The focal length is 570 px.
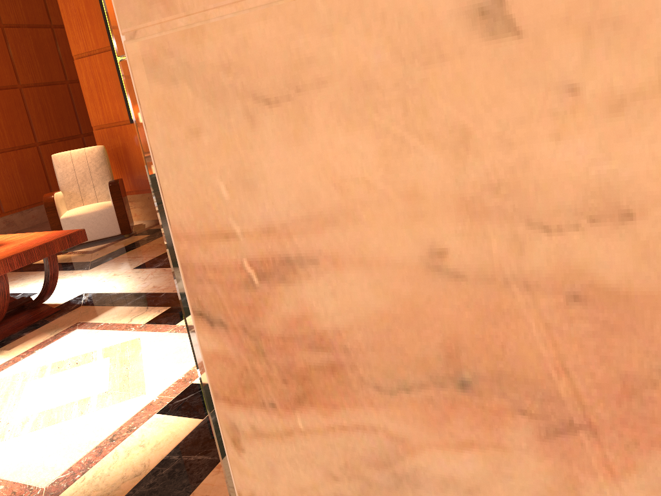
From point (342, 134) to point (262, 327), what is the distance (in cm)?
11

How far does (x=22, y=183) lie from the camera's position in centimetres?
778

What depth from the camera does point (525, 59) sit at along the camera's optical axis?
0.66 feet

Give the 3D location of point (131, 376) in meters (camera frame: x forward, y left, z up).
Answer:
(2.72, 0.95, -0.72)

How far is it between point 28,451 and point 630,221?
255 cm

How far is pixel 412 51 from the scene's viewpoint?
0.72 feet

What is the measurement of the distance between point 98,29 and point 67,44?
2.82 m

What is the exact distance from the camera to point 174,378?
2.61 metres

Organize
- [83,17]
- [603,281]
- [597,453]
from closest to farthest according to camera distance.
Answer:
1. [603,281]
2. [597,453]
3. [83,17]

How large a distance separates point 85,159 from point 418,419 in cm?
646

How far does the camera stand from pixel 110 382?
2.69 metres

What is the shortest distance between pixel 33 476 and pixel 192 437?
571 millimetres

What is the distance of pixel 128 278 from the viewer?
4.40 m

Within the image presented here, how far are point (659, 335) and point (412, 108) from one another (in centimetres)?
13

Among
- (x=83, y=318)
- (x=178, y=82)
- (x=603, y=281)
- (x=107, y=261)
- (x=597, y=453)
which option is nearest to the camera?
(x=603, y=281)

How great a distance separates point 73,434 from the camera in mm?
2289

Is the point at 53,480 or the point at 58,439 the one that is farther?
the point at 58,439

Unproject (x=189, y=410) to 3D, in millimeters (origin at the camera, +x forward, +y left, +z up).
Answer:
(2310, 570, -748)

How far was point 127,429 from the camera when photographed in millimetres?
2254

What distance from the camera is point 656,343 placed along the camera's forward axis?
0.70 ft

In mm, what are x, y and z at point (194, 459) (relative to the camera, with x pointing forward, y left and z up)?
(1980, 470, -811)

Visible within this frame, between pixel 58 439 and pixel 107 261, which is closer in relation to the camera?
pixel 58 439

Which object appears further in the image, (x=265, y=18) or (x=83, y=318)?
(x=83, y=318)
